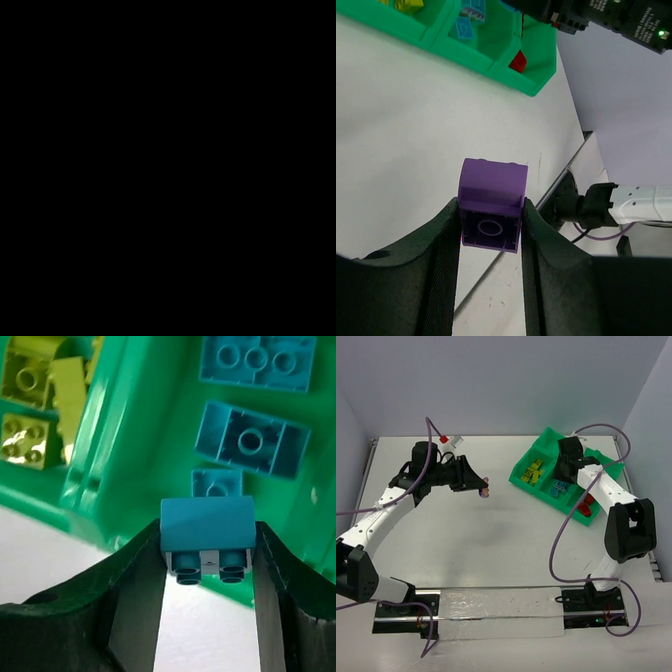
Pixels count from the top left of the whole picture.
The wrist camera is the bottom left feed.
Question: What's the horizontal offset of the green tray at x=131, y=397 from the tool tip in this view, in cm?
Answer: Left by 3.8 centimetres.

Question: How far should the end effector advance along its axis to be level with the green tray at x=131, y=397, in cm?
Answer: About 6.1 centimetres.

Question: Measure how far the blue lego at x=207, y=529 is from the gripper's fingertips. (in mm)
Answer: About 16 millimetres.

